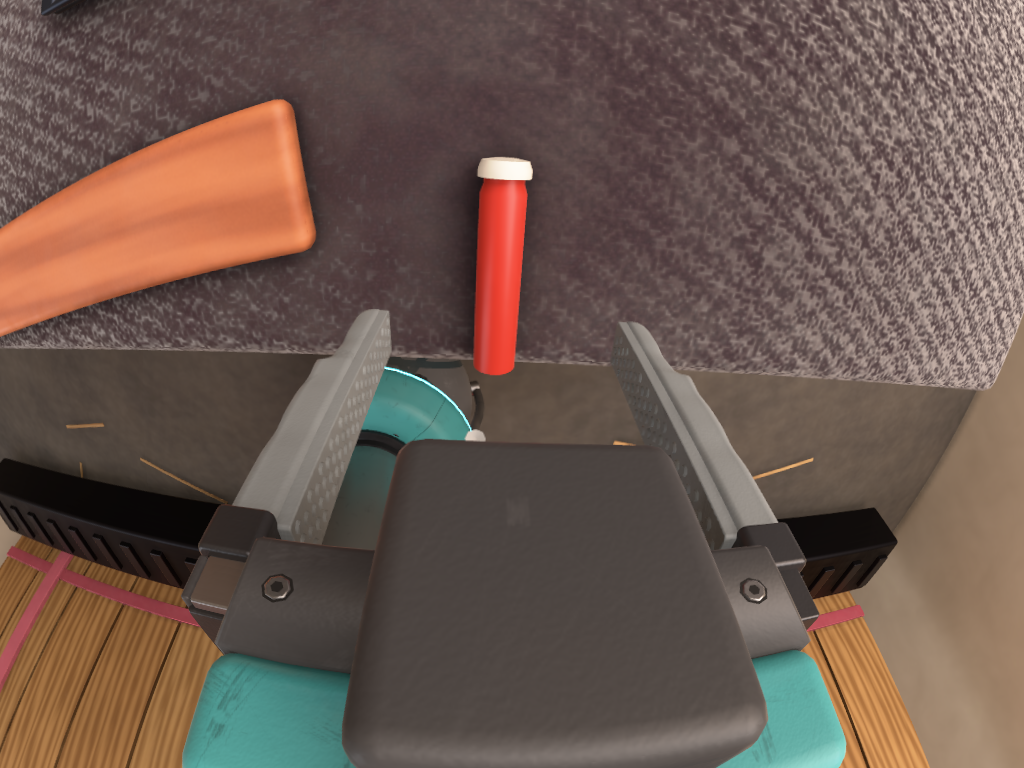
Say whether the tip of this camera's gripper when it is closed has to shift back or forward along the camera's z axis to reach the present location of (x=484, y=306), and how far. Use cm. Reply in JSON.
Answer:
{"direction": "forward", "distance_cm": 5.9}

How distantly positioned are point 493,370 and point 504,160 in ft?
0.347

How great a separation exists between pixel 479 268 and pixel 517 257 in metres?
0.019

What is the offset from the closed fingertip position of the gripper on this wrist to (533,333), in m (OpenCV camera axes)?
(0.015, -0.010, 0.090)

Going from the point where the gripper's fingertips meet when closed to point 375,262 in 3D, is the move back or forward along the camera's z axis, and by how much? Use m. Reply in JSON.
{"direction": "forward", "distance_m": 0.065}

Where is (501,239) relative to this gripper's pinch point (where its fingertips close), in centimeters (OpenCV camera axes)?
(-0.2, -4.8, 3.9)

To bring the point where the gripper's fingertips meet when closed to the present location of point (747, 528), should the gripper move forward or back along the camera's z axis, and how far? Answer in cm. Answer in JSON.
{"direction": "back", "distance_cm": 8.7}

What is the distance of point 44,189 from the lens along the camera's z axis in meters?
0.183

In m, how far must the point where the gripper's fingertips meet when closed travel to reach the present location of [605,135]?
0.118

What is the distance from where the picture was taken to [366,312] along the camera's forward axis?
0.156 metres

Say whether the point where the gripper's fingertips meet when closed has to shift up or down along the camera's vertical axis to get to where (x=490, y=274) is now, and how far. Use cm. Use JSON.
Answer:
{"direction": "up", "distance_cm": 3.4}

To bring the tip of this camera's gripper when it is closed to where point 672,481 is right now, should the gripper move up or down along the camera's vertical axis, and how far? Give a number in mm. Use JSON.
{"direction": "down", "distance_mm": 28}

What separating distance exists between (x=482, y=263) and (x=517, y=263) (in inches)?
0.65

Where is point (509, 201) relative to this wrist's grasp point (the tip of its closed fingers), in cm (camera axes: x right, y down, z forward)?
(0.2, -6.3, 3.0)

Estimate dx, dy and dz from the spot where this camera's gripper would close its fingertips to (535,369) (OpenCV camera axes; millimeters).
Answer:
(62, -19, 1003)

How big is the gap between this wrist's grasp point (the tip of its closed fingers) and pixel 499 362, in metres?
0.074

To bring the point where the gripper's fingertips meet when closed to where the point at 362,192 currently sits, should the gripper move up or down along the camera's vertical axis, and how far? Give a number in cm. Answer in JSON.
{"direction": "up", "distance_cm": 7.8}

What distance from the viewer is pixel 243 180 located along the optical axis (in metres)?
0.188

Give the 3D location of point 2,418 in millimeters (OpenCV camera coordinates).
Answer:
(-2285, 155, 1207)

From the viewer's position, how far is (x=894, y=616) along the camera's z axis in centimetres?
155.9
